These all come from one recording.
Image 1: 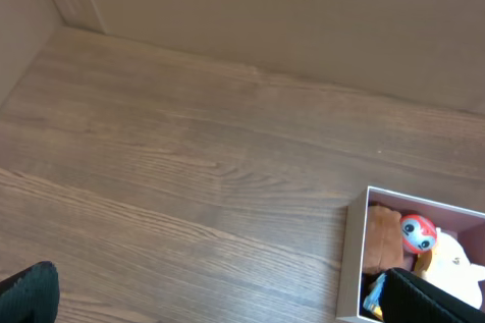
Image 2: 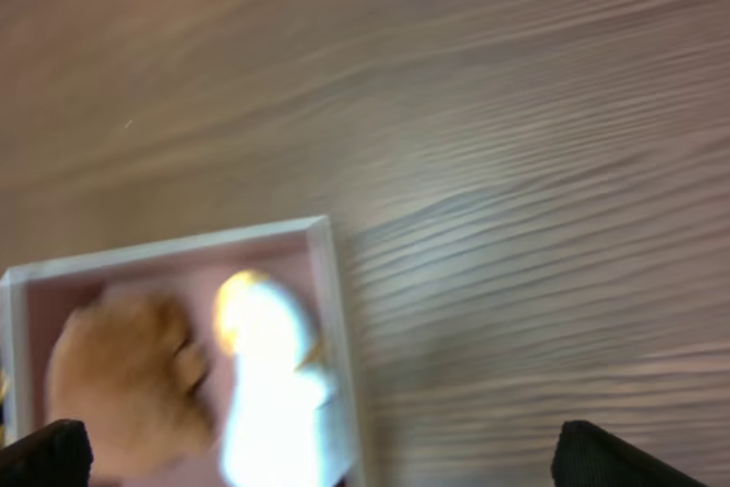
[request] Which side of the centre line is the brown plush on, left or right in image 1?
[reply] right
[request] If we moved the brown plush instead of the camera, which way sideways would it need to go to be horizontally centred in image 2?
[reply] right
